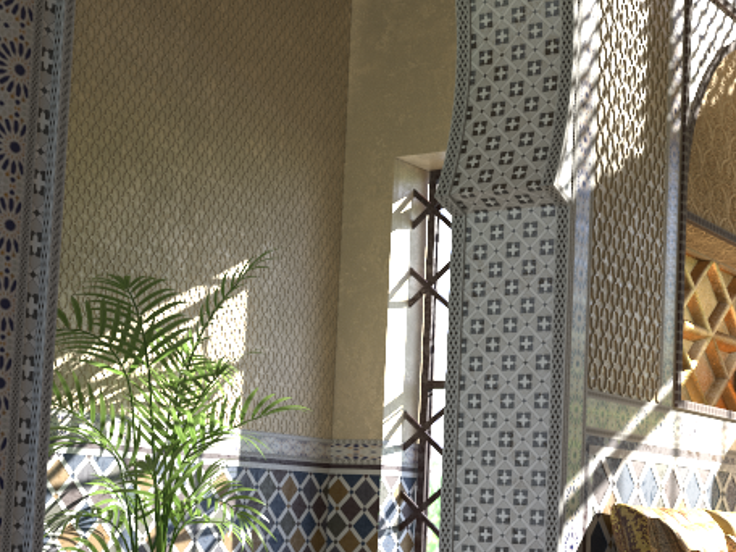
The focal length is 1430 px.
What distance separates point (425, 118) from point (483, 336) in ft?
22.5

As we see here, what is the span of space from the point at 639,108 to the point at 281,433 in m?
6.29

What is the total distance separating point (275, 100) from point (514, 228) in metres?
6.56

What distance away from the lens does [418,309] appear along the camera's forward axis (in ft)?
47.4

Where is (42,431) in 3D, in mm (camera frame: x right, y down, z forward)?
(-984, 472, 4313)

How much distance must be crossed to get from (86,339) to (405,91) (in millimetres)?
4479

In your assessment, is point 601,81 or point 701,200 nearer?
point 601,81

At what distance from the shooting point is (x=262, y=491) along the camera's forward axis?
13.2 m

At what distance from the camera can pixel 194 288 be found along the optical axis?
41.3ft

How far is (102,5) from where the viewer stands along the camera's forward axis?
11.9 m

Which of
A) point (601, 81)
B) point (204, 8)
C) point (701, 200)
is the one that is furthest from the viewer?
point (204, 8)

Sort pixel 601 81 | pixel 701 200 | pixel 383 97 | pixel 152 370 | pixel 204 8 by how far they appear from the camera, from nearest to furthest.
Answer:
pixel 601 81 → pixel 701 200 → pixel 152 370 → pixel 204 8 → pixel 383 97

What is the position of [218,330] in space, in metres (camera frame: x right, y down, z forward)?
(-1.34, 0.49, 12.84)

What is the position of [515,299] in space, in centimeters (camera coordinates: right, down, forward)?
(77, 12, 743)

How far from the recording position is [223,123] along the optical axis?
1307 centimetres

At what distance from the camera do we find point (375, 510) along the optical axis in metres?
13.7

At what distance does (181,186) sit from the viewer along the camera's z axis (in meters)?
12.5

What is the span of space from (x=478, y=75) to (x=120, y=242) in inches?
195

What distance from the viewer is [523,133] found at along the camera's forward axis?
7487 mm

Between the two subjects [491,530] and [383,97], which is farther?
[383,97]

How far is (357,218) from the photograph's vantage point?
14372mm

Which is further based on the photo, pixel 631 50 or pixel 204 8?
pixel 204 8

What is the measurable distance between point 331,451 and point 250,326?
67.0 inches
